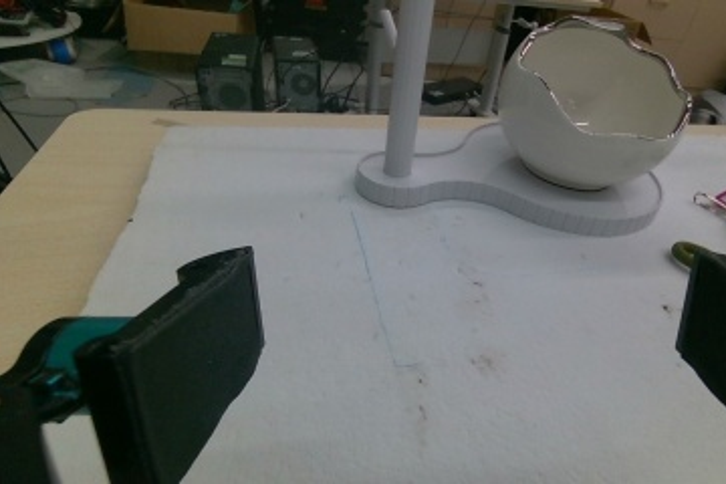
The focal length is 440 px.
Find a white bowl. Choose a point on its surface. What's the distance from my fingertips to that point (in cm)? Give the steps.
Where the fingertips would meet: pixel (463, 270), depth ≈ 11.4 cm
White bowl: pixel (595, 105), depth ≈ 37.1 cm
Forward = object depth - fingertip depth = 37.1 - 11.4 = 25.7 cm
Right of the fingertips ≈ 13.5 cm
Down from the fingertips ≈ -12.3 cm
Total distance = √(forward² + right² + down²) = √(25.7² + 13.5² + (-12.3)²) = 31.5 cm
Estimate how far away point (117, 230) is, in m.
0.28
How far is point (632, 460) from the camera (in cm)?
18.1
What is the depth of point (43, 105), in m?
1.73
